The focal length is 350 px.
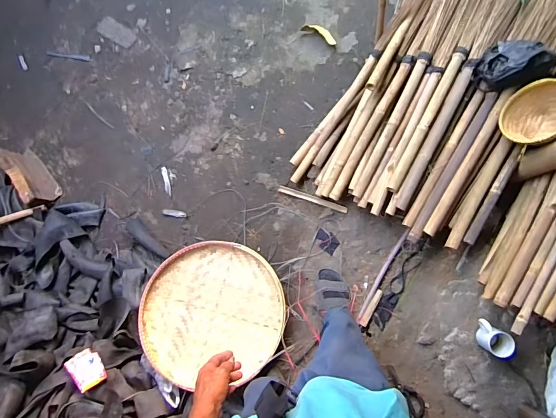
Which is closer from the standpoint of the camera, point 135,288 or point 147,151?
point 135,288

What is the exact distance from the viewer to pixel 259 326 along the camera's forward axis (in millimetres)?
1342

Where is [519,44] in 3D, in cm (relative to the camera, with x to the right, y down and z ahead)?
(76.3, -51.9, 112.1)

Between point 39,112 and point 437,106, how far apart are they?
1621 millimetres

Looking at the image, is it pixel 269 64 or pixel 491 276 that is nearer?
pixel 491 276

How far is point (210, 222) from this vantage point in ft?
4.802

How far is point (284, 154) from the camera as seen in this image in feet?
4.879

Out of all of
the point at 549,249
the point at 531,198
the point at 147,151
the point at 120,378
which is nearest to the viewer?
the point at 549,249

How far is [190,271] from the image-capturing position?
1.391 m

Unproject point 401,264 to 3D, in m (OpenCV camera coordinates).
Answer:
(0.463, 0.208, 1.327)

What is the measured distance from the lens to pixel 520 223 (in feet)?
3.734

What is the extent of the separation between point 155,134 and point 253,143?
0.432m

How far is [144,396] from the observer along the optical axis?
1.247m

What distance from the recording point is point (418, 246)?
4.327 feet

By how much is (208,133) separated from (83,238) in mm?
668

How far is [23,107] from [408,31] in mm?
1619

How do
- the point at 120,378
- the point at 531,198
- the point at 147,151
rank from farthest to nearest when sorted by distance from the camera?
the point at 147,151
the point at 120,378
the point at 531,198

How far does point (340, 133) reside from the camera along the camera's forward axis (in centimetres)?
138.2

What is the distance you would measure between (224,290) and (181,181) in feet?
1.617

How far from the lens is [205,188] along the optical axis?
149.1 centimetres

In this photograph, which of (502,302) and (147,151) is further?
(147,151)

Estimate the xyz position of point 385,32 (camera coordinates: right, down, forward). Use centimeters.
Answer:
(40.4, -66.5, 133.7)

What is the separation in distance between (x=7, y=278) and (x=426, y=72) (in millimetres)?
1716
